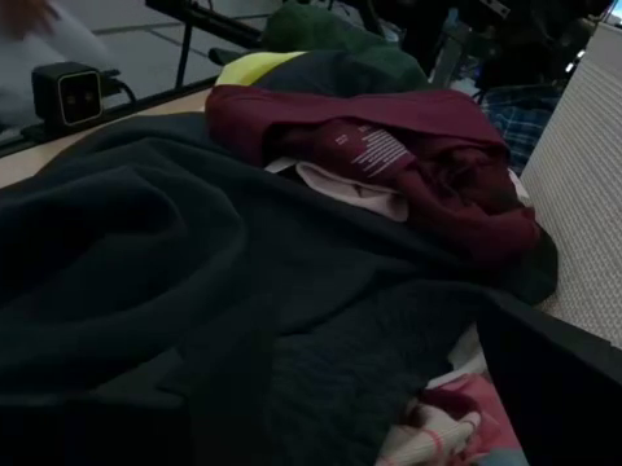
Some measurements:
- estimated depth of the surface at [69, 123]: 38 cm
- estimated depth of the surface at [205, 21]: 78 cm
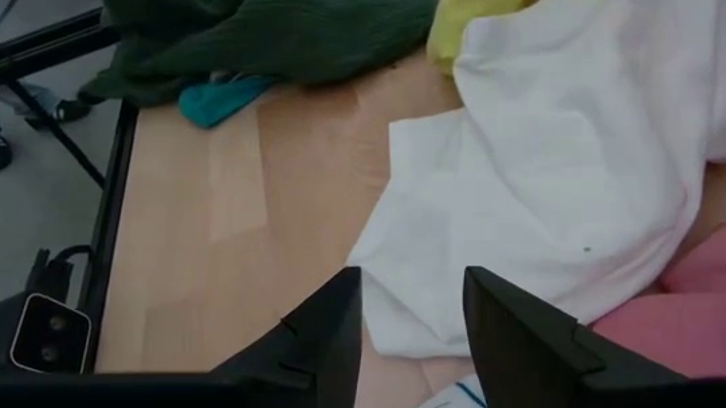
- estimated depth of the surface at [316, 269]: 27 cm
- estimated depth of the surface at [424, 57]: 37 cm
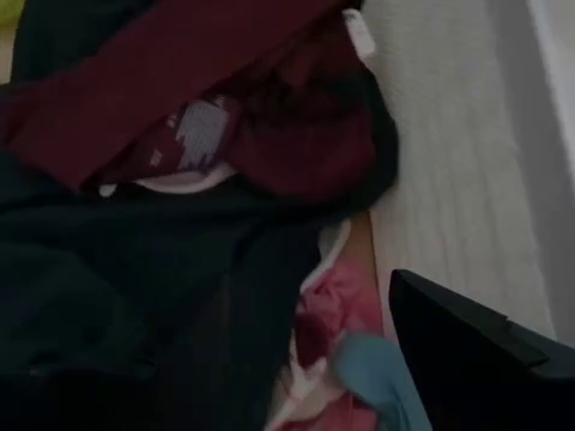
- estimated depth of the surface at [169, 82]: 21 cm
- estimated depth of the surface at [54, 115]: 21 cm
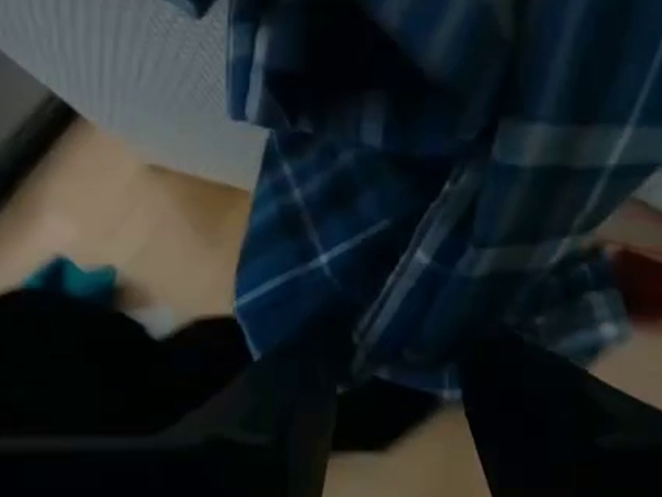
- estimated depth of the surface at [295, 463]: 6 cm
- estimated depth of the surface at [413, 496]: 22 cm
